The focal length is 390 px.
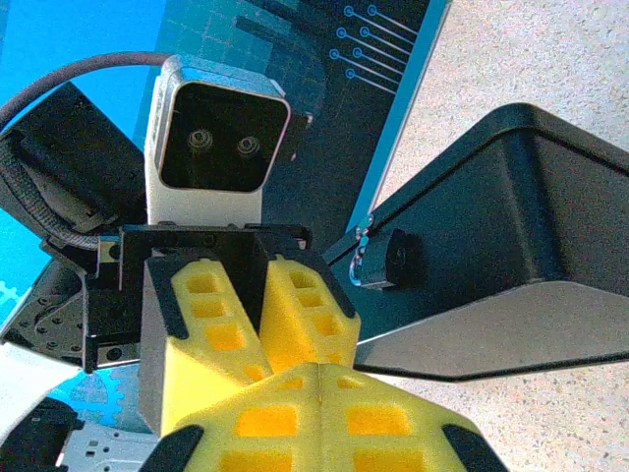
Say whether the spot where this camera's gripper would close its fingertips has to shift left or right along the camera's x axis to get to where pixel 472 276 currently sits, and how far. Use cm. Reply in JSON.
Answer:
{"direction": "right", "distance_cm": 6.7}

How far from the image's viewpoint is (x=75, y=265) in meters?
0.218

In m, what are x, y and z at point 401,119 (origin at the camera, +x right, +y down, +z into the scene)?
(0.146, -0.205, 0.654)

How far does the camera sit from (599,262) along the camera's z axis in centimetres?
15.3

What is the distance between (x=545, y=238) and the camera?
0.146 metres

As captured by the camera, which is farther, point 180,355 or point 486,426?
point 486,426

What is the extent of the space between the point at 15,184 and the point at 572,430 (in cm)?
38.1

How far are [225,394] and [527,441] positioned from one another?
30.4 cm

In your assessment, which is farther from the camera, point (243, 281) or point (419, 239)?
point (419, 239)

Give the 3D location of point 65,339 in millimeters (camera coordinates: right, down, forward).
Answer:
(-159, 63, 241)

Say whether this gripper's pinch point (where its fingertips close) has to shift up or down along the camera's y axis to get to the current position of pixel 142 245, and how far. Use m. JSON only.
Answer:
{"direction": "up", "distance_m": 0.033}

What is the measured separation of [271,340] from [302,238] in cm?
6.9

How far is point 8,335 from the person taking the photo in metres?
0.239

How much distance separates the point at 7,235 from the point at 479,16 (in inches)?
30.44

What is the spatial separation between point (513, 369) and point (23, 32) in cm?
75.3

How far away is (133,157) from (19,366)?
170mm

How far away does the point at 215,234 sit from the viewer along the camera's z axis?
15.8cm

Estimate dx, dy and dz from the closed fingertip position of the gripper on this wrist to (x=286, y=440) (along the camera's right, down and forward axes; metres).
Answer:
(-0.006, -0.003, -0.033)

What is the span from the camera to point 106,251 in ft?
0.488

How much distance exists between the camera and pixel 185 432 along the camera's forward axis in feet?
0.204

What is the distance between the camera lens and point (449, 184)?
0.637ft

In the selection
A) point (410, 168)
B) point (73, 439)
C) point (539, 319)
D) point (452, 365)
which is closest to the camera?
point (539, 319)

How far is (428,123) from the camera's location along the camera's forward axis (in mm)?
571

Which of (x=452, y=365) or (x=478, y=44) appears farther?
(x=478, y=44)

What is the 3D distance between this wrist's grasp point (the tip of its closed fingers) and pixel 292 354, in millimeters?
38

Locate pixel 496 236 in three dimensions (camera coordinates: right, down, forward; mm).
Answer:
(76, -1, 160)

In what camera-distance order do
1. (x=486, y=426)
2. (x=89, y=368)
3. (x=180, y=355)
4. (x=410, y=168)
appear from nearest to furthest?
(x=180, y=355), (x=89, y=368), (x=486, y=426), (x=410, y=168)
